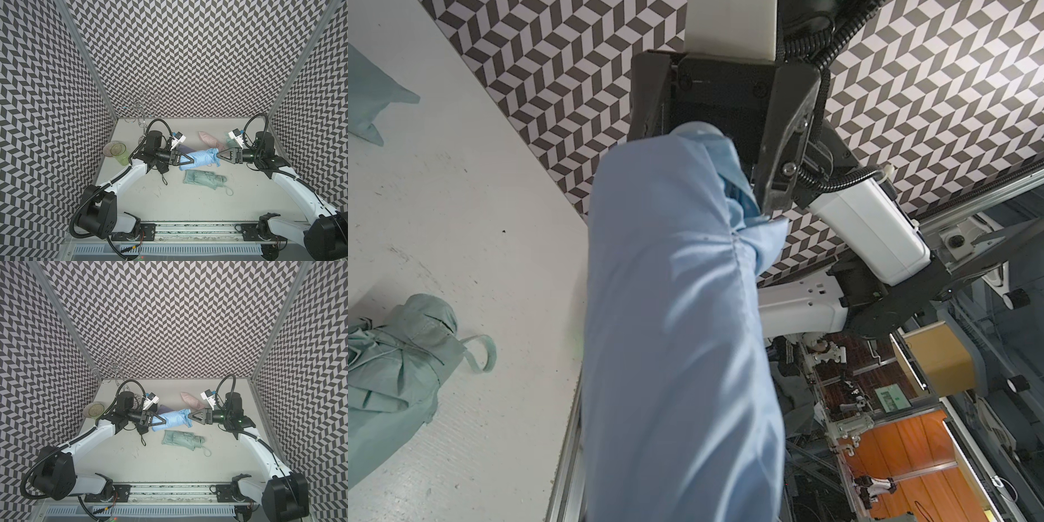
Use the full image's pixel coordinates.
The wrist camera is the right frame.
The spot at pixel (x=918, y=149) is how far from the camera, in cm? 75.4 cm
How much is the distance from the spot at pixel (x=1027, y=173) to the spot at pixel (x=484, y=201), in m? 0.947 m
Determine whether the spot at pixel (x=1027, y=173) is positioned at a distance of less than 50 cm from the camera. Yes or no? no
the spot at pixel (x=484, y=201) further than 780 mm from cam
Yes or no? no
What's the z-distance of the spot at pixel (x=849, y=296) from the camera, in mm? 483 mm
